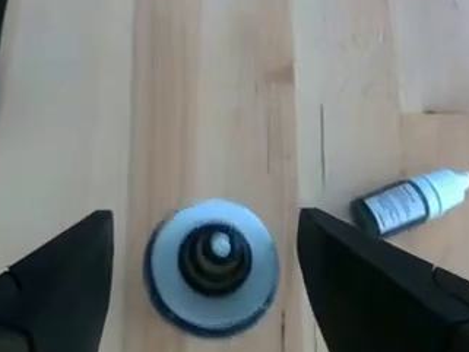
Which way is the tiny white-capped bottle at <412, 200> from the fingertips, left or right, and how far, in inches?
right: 3.2 in
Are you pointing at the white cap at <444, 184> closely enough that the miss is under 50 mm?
nope
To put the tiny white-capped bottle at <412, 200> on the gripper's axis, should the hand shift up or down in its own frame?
down
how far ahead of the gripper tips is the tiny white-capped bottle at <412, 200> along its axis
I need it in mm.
67 mm
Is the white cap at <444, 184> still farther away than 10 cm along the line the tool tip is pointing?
nope
